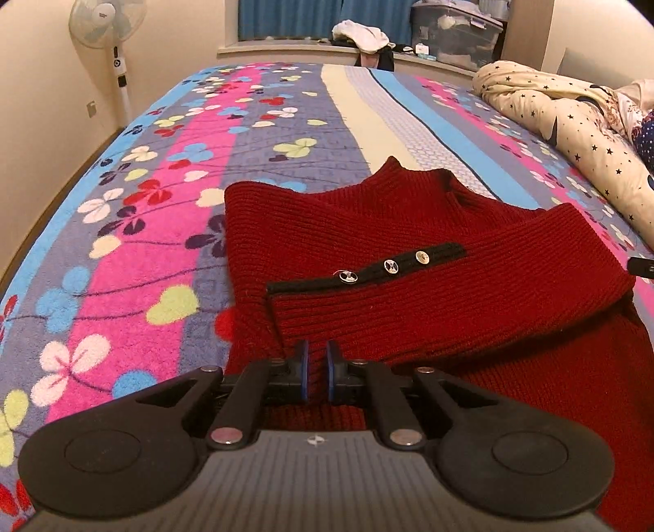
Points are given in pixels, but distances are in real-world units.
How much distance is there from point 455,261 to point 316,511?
0.235 m

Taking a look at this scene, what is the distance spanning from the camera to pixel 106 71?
1.129 metres

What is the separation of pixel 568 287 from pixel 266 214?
11.39 inches

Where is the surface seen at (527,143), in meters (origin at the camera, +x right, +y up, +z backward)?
(0.631, 0.392, -0.698)

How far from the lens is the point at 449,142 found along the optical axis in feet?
1.774

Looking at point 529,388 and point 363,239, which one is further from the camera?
point 363,239

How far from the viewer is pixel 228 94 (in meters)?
0.674

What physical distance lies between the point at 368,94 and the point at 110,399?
34.72 inches

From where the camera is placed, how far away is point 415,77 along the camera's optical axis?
1167mm

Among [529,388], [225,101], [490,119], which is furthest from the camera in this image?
[490,119]

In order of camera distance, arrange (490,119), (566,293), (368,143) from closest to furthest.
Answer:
(566,293)
(368,143)
(490,119)

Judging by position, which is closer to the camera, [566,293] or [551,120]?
[566,293]

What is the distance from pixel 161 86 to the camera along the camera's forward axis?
1397 millimetres

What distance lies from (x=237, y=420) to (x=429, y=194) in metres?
0.334

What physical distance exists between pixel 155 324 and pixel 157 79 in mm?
1857

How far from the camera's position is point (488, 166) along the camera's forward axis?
0.482 m

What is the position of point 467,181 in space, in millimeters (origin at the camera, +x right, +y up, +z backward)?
(233, 145, -420)

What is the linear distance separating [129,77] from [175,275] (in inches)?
72.54

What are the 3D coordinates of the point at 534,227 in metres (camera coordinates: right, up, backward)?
(0.245, 0.053, -0.280)

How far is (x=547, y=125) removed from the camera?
70.4 cm

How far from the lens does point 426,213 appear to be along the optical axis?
1.029 ft

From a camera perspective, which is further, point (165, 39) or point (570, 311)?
point (165, 39)

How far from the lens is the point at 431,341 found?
17.2cm
